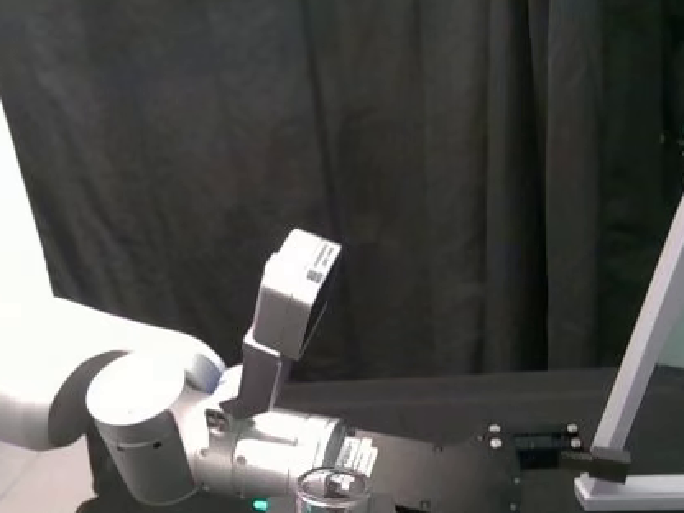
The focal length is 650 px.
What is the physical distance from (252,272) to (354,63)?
44.0 centimetres

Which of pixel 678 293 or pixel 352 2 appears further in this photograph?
pixel 352 2

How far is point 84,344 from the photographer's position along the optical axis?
1.360 feet

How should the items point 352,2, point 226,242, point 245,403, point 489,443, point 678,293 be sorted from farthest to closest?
point 226,242 → point 352,2 → point 678,293 → point 489,443 → point 245,403

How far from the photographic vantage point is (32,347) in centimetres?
40.8

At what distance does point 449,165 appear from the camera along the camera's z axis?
3.524ft

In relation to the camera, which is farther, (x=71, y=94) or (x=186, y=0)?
(x=71, y=94)

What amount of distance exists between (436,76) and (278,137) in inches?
11.92

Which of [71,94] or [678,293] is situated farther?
[71,94]

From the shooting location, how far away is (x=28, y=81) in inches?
51.02

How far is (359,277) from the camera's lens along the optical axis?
1.218 meters

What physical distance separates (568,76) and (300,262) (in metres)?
0.624

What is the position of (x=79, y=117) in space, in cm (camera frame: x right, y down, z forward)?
(-53.2, -28.2, 128.8)

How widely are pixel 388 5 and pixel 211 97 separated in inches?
14.15

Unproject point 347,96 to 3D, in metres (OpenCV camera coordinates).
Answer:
(0.008, -0.277, 1.140)

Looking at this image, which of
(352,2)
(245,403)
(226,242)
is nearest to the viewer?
(245,403)

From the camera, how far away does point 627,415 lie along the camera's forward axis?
46.4 centimetres

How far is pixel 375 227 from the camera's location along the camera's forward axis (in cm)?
118.5

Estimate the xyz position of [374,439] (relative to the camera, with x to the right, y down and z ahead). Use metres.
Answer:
(0.017, 0.101, 0.354)

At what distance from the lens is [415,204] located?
1150 millimetres

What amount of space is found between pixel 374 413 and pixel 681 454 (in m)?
0.270

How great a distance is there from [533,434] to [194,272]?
3.422 ft

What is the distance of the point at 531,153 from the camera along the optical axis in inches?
36.38
